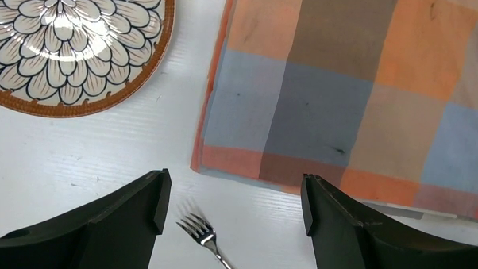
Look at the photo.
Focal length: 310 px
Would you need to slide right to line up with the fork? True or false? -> false
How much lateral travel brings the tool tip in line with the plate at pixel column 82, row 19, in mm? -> Just about 145 mm to the left.
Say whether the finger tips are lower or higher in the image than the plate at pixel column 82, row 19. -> The finger tips are lower in the image.
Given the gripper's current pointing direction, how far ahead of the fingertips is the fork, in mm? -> About 75 mm, forward only.
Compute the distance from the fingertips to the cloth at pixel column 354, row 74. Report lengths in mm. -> The cloth is 247 mm away.
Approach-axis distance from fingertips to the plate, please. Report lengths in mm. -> The plate: 185 mm.
